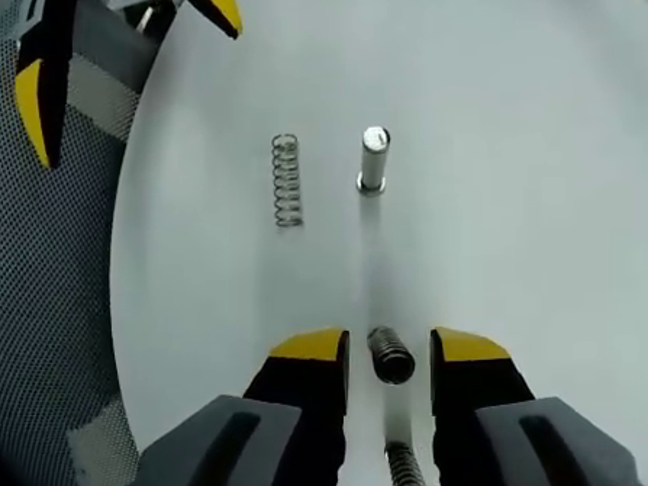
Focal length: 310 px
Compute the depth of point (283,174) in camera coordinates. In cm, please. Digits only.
17.9

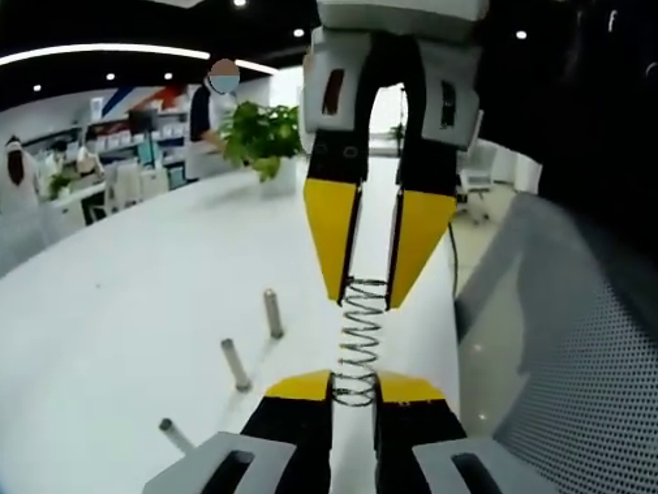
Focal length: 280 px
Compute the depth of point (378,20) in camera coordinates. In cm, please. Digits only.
9.5

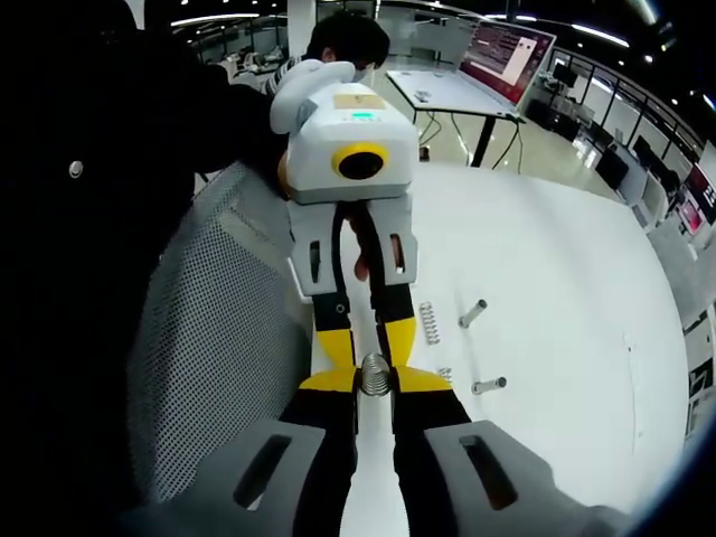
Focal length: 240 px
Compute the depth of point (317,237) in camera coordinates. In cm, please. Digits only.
14.2

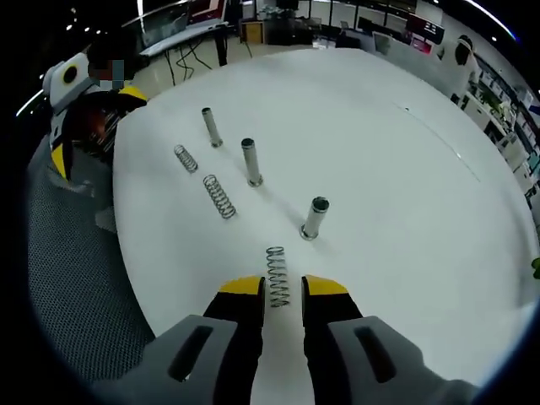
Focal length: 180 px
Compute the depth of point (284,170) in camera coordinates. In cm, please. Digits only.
20.0

